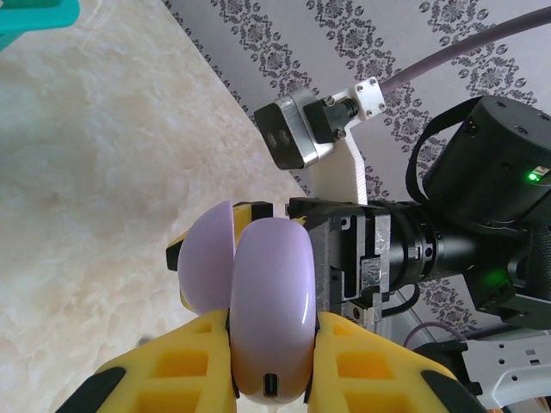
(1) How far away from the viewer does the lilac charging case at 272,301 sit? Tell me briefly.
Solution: Along the camera's viewing axis, the lilac charging case at 272,301 is 7.3 centimeters out.
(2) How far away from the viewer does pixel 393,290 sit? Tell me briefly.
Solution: Along the camera's viewing axis, pixel 393,290 is 20.6 centimeters out.
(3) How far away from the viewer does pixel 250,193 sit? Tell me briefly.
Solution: Along the camera's viewing axis, pixel 250,193 is 49.5 centimeters out.
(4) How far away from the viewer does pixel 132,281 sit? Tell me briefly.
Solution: Along the camera's viewing axis, pixel 132,281 is 29.4 centimeters out.
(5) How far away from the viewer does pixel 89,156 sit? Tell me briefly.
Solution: Along the camera's viewing axis, pixel 89,156 is 31.9 centimeters out.
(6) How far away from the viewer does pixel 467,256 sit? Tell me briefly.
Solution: Along the camera's viewing axis, pixel 467,256 is 21.9 centimeters out.
